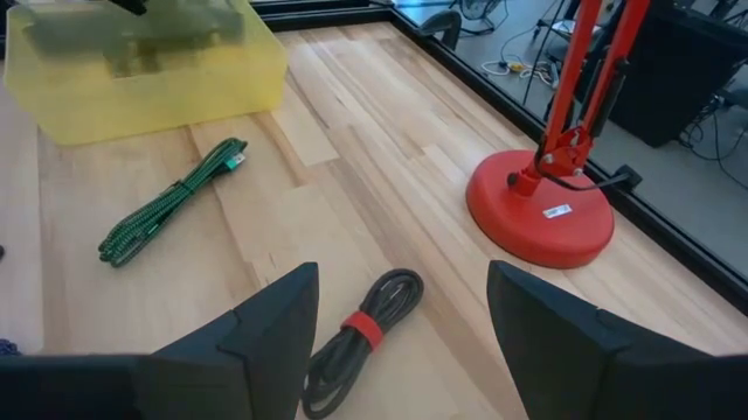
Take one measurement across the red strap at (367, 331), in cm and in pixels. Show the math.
Physical size ~ 2.7 cm
Edge pixels: (350, 317), (380, 341)
Size in pixels = sqrt((380 - 350)**2 + (341 - 317)**2) = 38 px
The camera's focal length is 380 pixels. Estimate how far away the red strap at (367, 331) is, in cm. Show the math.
Depth = focal length * physical size / size in pixels = 380 * 2.7 / 38 = 27.0 cm
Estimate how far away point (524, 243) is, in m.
0.345
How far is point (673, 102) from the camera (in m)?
1.991
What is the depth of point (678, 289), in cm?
35.7
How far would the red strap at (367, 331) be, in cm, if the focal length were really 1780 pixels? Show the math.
Depth = focal length * physical size / size in pixels = 1780 * 2.7 / 38 = 126.5 cm
